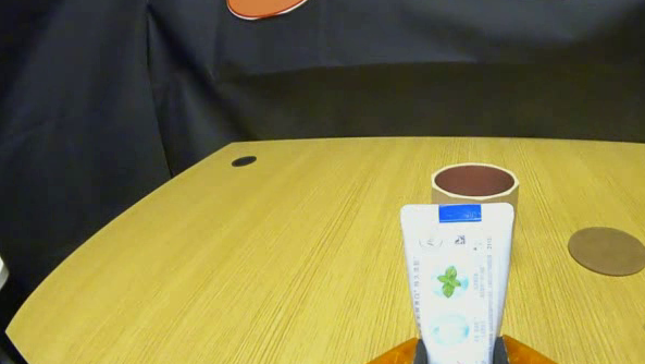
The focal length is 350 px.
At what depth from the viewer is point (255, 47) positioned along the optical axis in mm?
748

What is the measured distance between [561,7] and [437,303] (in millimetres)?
688

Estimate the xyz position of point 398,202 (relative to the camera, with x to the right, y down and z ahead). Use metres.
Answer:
(0.100, 0.030, 0.449)

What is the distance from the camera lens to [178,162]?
929 millimetres

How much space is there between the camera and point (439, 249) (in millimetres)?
121

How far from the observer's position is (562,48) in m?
0.508

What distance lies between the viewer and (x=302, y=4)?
0.674m

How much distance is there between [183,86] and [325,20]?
1.383 ft

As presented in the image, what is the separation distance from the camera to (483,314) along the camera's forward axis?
114 millimetres

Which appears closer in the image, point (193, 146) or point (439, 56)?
point (439, 56)

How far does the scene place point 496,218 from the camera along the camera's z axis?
113mm

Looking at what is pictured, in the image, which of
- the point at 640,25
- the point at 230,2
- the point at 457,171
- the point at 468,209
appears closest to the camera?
the point at 468,209

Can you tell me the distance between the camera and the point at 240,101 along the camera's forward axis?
2.677 ft

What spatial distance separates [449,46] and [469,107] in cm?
14.9

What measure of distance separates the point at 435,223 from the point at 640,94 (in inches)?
28.49

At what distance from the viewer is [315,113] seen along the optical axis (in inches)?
30.20

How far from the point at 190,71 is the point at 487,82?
2.356 ft

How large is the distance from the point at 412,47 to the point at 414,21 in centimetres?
6.2

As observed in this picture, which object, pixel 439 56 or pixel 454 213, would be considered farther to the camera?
pixel 439 56

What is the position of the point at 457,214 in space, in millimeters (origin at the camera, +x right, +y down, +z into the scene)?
(49, 13, 119)

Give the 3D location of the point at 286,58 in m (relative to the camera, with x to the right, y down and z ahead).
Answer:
(-0.100, -0.303, 0.734)

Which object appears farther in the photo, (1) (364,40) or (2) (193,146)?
(2) (193,146)

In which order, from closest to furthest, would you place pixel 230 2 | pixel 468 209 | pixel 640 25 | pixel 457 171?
pixel 468 209
pixel 457 171
pixel 640 25
pixel 230 2
